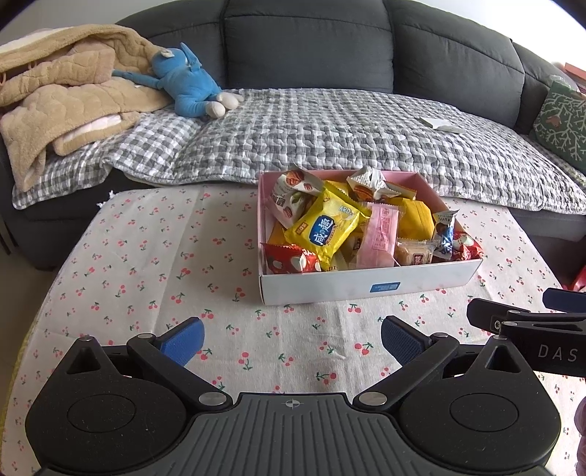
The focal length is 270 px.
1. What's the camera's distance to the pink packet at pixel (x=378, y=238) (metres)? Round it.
0.28 m
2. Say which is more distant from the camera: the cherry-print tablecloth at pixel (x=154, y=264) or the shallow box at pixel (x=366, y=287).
The cherry-print tablecloth
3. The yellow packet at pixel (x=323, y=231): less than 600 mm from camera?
Yes
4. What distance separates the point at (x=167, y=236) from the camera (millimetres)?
354 mm
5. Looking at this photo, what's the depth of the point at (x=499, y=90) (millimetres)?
677 mm
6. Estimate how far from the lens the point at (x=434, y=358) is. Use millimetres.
76 mm
